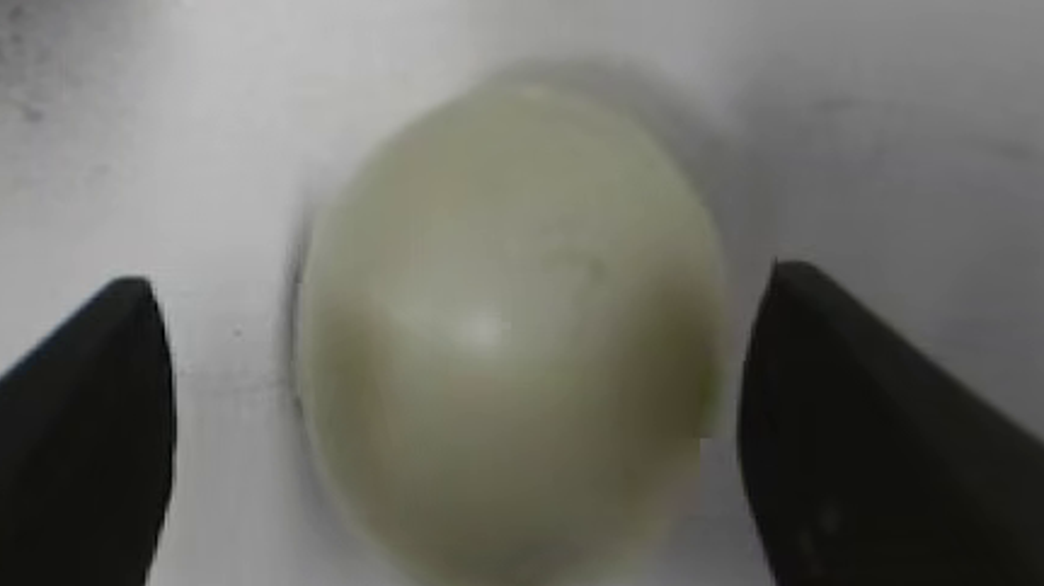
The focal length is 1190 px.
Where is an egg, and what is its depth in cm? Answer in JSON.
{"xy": [509, 337], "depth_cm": 11.8}
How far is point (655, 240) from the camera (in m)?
0.13
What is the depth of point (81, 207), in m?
0.16
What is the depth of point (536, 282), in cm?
12.0
